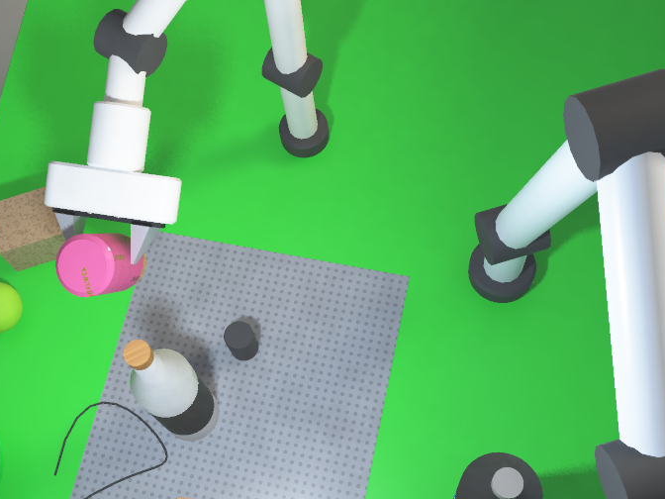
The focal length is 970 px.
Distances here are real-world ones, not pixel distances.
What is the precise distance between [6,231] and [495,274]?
686mm

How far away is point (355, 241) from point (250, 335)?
0.218 meters

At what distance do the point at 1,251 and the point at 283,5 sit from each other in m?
0.544

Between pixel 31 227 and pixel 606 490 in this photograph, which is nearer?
pixel 606 490

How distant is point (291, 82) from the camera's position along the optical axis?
127.5 centimetres

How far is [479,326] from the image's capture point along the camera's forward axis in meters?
1.348

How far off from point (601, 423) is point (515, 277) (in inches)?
8.64

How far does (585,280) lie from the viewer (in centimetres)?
136.2

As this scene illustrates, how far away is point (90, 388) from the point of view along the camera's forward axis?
53.13 inches

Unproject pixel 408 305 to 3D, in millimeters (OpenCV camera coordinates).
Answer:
(106, 78, 1365)

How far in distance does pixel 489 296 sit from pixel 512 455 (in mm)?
335

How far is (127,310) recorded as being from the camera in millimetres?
1390

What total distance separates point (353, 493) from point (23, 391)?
485 millimetres

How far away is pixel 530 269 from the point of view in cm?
133.6

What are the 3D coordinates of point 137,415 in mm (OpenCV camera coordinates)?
(-268, 228, 1327)

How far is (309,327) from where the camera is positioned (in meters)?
1.362

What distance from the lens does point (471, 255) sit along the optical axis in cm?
135.3

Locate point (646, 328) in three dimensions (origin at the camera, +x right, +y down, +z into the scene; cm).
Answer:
(23.8, 6.0, 74.9)

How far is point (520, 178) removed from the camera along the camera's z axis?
1.427m
